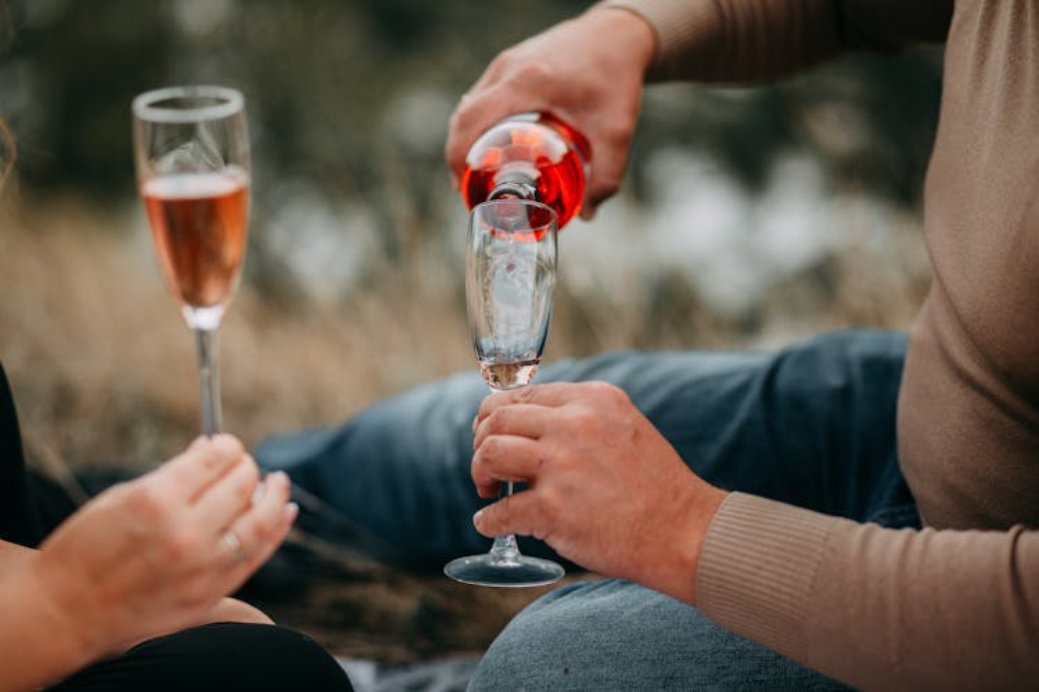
max dimension of the champagne flute at pixel (507, 342) (metres)	0.22
range to the sweater cuff at pixel (762, 570) (metres)	0.97
true width of the sweater cuff at pixel (762, 570) (metres)	0.08
